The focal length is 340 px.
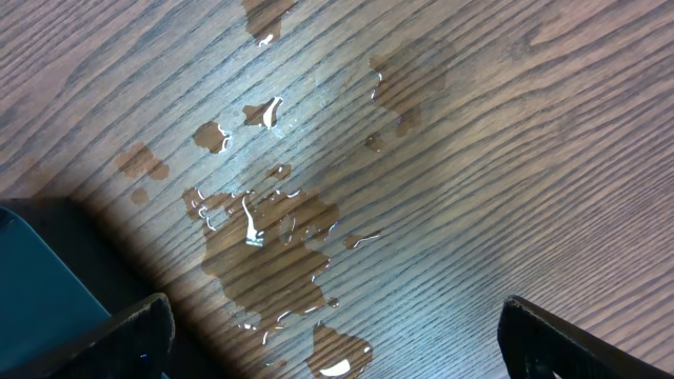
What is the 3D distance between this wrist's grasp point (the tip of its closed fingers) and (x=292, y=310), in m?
0.11

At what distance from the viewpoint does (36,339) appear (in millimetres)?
190

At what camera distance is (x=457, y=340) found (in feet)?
0.68

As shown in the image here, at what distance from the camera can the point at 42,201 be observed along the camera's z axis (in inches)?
6.33

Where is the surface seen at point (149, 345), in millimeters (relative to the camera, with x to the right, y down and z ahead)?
(-46, 39, 85)

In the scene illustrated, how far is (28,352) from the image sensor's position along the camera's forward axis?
191mm

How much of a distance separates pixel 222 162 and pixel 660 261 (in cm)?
26.2

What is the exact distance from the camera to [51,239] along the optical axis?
145 mm

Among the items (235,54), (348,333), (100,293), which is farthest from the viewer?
(348,333)

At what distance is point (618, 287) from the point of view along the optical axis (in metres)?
0.20

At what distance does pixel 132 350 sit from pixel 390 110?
15.0 centimetres

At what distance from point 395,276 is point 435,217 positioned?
0.04 m

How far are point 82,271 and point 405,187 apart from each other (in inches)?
6.29

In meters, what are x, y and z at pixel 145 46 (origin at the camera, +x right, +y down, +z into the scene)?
(-0.094, -0.071, 0.170)

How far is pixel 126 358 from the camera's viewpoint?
3.00 inches

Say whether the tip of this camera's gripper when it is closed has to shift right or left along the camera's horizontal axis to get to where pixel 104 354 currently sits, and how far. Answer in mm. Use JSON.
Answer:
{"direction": "left", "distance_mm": 46}

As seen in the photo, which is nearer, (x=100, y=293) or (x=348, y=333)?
(x=100, y=293)

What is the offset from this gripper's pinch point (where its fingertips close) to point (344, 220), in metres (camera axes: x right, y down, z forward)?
(0.006, -0.017, 0.095)

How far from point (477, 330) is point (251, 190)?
15.8 centimetres

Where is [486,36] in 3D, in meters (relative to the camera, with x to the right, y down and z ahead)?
(0.079, -0.079, 0.176)

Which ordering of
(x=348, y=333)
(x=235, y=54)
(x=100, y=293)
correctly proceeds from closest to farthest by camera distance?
(x=100, y=293), (x=235, y=54), (x=348, y=333)

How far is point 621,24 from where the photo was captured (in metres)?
0.18

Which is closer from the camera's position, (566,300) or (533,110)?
(533,110)

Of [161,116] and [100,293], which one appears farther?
[161,116]

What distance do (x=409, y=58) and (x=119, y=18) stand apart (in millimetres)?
146

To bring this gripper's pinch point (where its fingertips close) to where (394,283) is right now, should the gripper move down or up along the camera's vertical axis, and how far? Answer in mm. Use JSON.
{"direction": "down", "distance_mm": 20}

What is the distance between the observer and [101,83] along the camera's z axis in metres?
0.17
